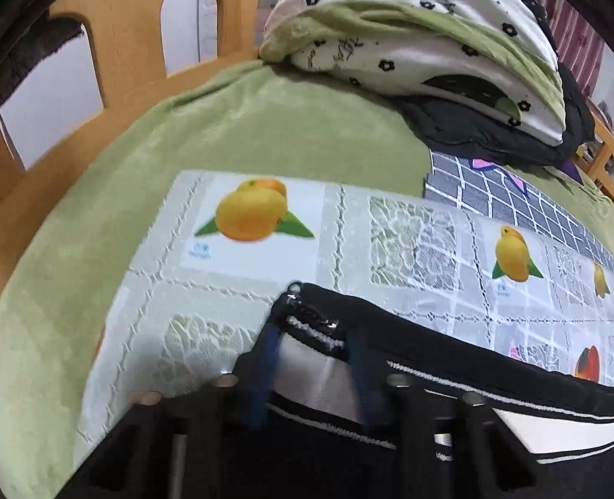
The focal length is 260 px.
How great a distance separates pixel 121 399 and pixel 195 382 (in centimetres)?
5.2

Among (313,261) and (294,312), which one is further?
(313,261)

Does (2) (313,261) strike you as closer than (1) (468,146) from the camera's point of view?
Yes

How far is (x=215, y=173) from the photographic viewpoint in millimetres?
216

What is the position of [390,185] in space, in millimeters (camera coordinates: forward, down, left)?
(235, -63, -80)

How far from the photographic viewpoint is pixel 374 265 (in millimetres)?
174

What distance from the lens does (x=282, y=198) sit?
0.198m

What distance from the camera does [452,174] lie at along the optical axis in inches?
10.53

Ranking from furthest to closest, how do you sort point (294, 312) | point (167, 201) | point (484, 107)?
point (484, 107), point (167, 201), point (294, 312)

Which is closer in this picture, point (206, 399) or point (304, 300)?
point (206, 399)

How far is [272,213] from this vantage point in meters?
0.190

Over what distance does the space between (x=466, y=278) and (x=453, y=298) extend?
0.026 m

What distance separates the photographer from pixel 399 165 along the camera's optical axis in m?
0.260

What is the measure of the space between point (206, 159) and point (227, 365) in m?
0.200

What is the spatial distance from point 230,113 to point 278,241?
24.1cm

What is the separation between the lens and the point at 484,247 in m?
0.195

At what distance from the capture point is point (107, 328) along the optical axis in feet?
0.407

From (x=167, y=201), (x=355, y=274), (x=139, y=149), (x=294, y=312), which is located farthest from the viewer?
(x=139, y=149)

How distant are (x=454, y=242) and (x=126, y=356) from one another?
25.6 centimetres

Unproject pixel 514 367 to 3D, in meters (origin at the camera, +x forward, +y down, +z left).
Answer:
(0.112, 0.072, -0.133)

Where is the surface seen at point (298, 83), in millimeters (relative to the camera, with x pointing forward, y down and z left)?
(405, -309, 17)

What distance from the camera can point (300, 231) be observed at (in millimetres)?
184

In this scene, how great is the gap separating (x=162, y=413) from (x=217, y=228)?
0.454 feet
